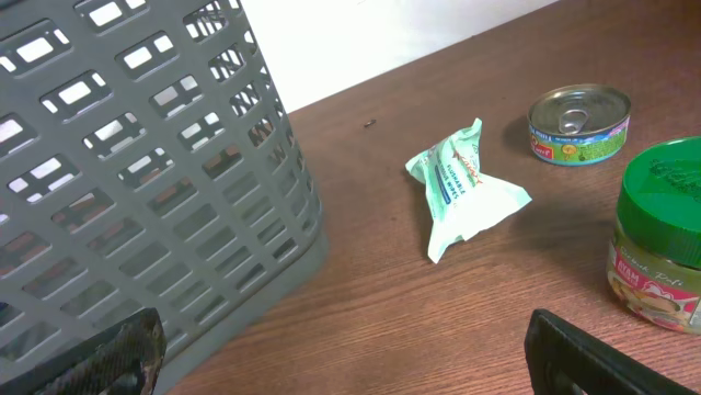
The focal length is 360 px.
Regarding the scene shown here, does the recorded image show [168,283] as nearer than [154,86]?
No

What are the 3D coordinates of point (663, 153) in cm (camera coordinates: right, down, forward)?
(16.1, -2.2, 17.9)

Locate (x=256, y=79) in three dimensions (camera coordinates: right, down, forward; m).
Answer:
(-0.056, -0.072, 0.218)

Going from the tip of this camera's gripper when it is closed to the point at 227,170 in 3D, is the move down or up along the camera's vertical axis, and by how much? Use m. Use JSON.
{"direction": "up", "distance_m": 0.051}

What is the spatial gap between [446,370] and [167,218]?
0.644 feet

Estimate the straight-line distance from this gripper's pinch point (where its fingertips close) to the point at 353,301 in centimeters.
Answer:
19.5

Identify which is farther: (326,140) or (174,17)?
(326,140)

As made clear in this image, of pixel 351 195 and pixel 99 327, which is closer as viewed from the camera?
pixel 99 327

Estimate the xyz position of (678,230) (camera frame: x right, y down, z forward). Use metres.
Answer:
(0.144, 0.015, 0.153)

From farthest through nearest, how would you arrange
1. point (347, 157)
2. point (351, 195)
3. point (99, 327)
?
point (347, 157)
point (351, 195)
point (99, 327)

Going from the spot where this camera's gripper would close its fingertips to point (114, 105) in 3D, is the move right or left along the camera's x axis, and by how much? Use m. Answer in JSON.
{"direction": "left", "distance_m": 0.114}

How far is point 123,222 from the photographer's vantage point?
20.2 cm

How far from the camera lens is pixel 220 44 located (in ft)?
0.635

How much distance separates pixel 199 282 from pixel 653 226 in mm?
265

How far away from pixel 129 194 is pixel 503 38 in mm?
533

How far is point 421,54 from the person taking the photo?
1.898ft

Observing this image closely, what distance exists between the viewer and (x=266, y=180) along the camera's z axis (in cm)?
24.3

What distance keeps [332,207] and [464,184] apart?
156mm

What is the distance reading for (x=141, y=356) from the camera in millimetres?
84

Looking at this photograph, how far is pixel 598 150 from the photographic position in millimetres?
286

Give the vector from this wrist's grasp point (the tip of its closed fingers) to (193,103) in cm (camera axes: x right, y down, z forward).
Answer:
(-8.4, -8.6, 9.9)

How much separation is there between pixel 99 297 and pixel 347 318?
16.5cm

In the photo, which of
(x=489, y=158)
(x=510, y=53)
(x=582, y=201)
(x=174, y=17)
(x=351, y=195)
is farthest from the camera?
(x=510, y=53)

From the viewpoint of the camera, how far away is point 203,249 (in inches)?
9.44

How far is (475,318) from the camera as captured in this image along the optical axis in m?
0.237

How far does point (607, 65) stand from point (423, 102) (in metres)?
0.204

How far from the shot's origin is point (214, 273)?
25.5 cm
